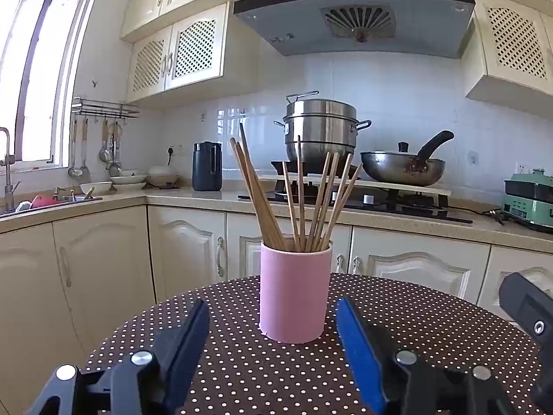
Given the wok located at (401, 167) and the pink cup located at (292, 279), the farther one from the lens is the wok.
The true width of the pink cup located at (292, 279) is 7.7 cm.
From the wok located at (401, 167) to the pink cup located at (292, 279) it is 68.5 cm.
